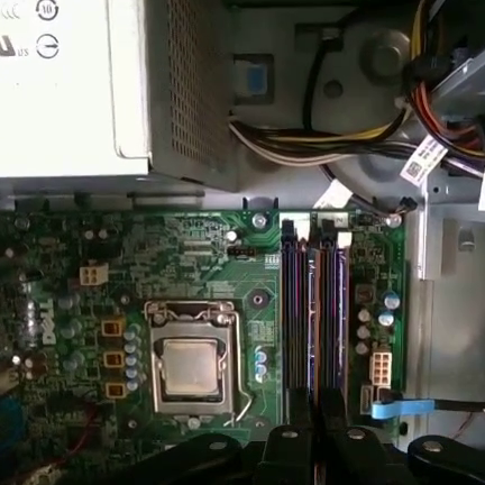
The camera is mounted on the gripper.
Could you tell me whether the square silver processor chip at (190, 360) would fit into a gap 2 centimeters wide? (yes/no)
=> No.
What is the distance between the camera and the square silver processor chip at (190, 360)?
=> Maybe 24.8 centimeters.
